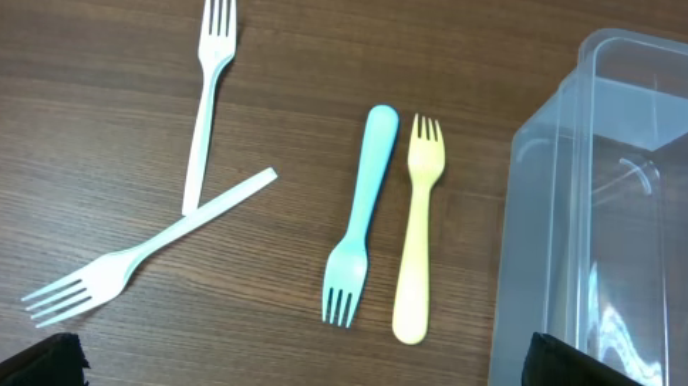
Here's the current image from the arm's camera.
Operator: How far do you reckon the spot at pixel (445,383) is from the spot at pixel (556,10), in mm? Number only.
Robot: 314
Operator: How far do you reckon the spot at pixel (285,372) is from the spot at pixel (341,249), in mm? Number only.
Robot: 83
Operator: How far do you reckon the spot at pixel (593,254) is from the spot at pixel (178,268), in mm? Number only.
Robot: 278
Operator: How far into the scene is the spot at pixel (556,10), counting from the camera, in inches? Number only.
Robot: 15.7
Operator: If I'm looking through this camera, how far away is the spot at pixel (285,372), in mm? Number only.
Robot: 272
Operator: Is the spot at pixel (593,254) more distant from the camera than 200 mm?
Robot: Yes
